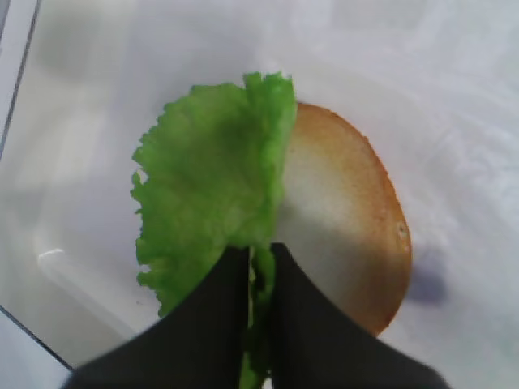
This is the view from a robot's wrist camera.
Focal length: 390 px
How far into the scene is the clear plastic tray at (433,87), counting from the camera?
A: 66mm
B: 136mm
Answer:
B: 136mm
